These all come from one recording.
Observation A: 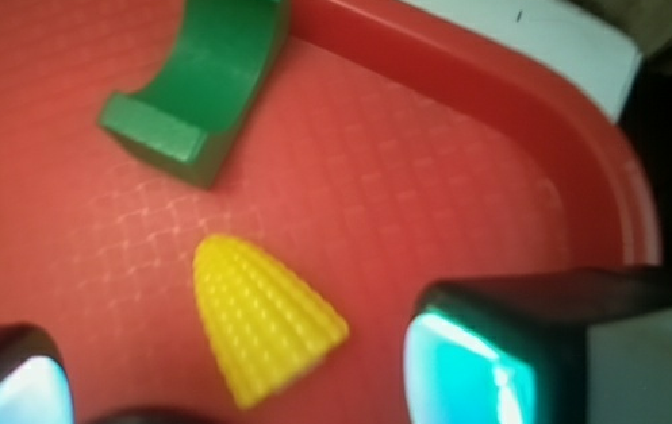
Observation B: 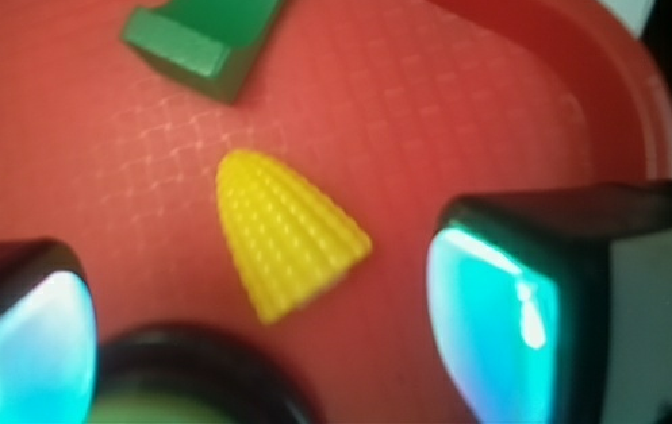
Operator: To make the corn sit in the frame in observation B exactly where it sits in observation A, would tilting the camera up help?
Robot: yes
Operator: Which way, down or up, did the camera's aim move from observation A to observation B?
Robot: down
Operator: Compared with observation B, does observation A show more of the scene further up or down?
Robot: up
